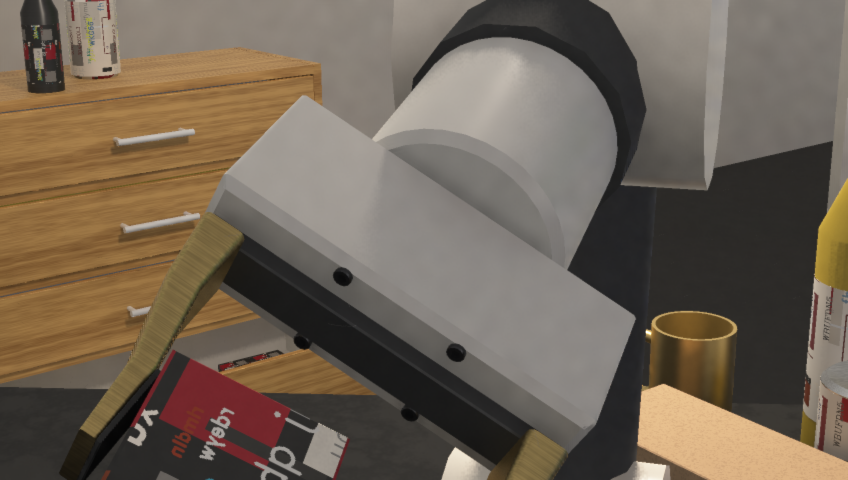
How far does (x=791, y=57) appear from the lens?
4885 millimetres

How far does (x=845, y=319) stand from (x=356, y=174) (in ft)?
2.179

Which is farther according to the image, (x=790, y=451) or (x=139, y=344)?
(x=790, y=451)

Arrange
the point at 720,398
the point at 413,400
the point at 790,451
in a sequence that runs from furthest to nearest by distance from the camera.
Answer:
the point at 720,398 → the point at 790,451 → the point at 413,400

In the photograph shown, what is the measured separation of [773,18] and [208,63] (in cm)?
307.3

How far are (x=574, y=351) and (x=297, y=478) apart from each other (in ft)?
0.312

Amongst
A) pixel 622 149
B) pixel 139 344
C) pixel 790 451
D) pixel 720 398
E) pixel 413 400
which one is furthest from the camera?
pixel 720 398

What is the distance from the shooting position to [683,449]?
0.840 metres

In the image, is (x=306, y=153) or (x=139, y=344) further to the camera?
(x=306, y=153)

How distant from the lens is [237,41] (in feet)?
10.949

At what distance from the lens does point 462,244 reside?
1.076 feet

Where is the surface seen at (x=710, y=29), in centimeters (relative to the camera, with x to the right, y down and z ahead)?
(9.4, -6.9, 40.3)

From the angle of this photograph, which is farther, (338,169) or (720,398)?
(720,398)

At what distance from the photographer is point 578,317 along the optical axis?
0.329 m

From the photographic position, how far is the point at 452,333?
0.305m

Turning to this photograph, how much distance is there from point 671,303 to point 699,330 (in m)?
2.264

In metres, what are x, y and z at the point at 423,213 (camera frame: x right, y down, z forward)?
(0.000, -0.007, 0.329)

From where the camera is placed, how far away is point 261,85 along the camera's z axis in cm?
219.8

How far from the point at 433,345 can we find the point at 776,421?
79.3cm

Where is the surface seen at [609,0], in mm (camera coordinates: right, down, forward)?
(62, -80, 409)

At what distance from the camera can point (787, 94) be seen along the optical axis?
4923mm

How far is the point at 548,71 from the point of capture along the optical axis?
37.4 cm

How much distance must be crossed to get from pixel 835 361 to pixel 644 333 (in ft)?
1.138
